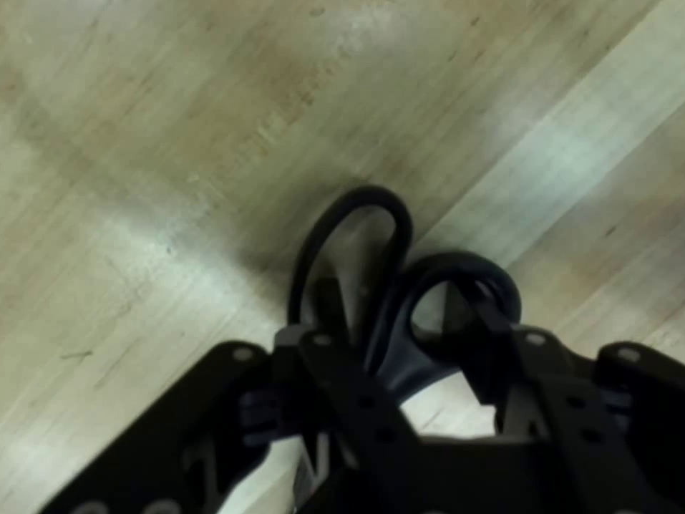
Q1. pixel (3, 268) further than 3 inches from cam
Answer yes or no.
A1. Yes.

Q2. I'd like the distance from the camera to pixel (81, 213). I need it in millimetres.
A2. Its depth is about 160 millimetres.

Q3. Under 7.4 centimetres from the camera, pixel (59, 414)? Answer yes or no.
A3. No.

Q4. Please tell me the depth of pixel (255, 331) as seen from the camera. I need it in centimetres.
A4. About 17.4 centimetres from the camera.

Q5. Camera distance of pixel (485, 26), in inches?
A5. Pixel (485, 26) sits about 6.0 inches away.

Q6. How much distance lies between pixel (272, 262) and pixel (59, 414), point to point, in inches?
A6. Around 3.8 inches, point to point.

